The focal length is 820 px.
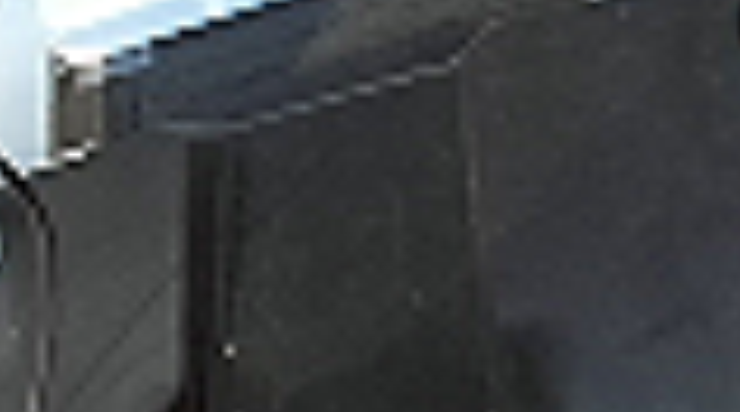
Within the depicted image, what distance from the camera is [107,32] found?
828 mm

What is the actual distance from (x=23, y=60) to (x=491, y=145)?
0.547 meters

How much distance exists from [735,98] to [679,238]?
3.05 inches

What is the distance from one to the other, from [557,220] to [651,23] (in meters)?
0.118

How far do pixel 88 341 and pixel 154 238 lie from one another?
0.078 m

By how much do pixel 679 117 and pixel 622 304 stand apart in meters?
0.102

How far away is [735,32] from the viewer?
1.428ft

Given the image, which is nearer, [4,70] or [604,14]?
[604,14]

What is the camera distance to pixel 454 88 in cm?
53.8

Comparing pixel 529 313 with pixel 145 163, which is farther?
pixel 145 163

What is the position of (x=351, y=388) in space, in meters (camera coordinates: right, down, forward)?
(-0.011, 0.105, 0.463)

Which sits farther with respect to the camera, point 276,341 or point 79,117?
point 79,117

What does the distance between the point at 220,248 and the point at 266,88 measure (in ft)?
0.999

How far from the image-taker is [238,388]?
48.9 cm

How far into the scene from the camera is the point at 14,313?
21.37 inches

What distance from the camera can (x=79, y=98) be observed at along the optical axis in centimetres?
85.8

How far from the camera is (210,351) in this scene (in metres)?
0.501

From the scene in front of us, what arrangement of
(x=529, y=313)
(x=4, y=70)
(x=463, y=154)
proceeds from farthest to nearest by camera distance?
(x=4, y=70) > (x=463, y=154) > (x=529, y=313)

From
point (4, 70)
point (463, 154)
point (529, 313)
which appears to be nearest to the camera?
point (529, 313)

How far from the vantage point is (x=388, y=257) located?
495mm

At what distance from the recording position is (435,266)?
18.90 inches

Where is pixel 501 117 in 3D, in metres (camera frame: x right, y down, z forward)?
(0.073, -0.049, 0.470)

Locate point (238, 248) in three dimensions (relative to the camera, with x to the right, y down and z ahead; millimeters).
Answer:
(-87, 29, 542)
